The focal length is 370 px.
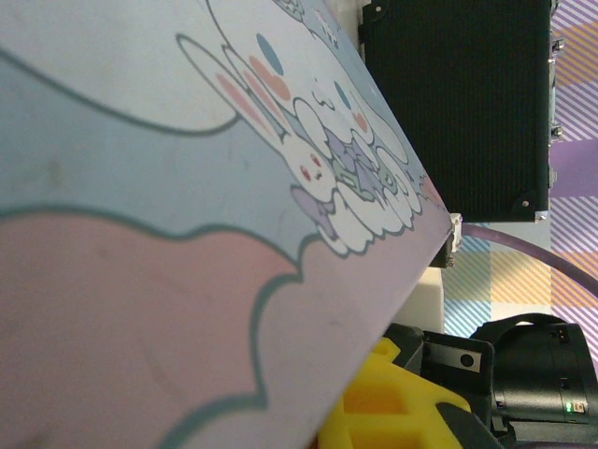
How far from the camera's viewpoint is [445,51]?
439 mm

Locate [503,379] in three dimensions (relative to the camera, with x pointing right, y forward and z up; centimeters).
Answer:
(12.8, 22.2, -9.4)

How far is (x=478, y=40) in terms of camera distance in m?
0.422

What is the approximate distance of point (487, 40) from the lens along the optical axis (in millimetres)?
418

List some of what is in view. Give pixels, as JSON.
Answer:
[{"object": "tin", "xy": [187, 234]}]

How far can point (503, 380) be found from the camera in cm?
22.1

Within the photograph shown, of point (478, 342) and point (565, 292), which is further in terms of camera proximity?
point (565, 292)

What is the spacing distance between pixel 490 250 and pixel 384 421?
0.658 meters

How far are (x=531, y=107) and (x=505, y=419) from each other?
341 millimetres

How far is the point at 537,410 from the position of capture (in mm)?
213

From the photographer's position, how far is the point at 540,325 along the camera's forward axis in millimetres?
235

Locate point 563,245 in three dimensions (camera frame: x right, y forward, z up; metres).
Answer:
(0.436, 0.586, -0.032)

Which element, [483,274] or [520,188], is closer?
[520,188]

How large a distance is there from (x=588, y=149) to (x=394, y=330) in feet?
1.936

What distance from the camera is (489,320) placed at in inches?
25.04

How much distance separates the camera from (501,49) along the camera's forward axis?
41.3 cm

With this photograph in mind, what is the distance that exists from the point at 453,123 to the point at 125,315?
479mm

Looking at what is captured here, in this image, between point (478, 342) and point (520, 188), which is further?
point (520, 188)
